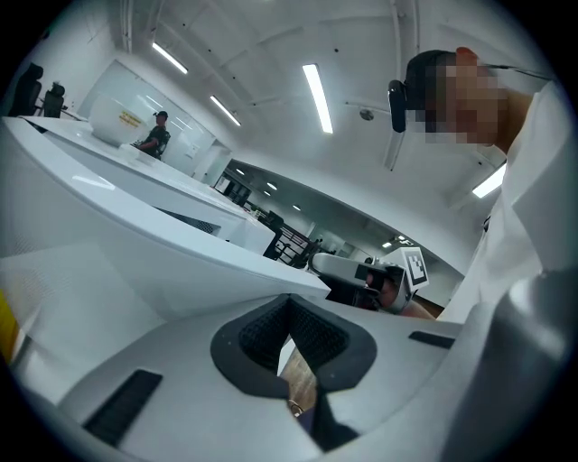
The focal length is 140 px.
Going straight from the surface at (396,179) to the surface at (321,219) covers 102.1 inches.
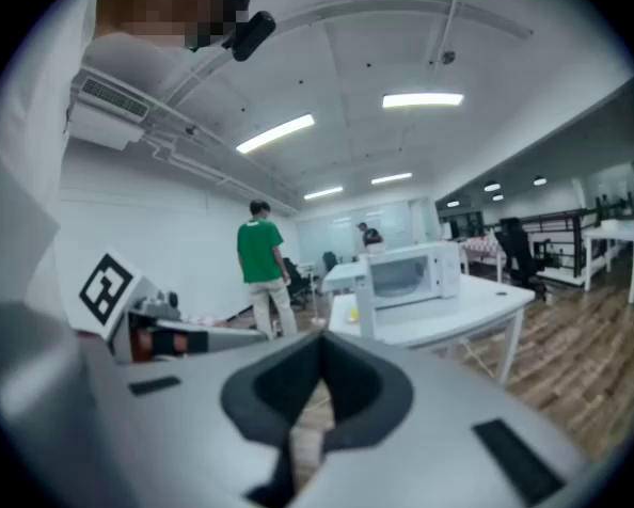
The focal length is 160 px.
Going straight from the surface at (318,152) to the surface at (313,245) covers 130.1 inches.
